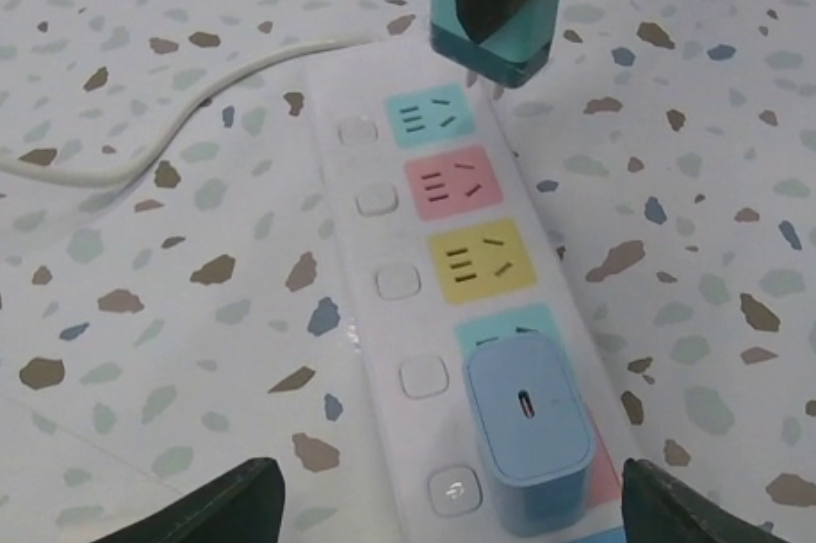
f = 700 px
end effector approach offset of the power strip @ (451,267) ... 115 mm
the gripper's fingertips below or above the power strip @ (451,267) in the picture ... below
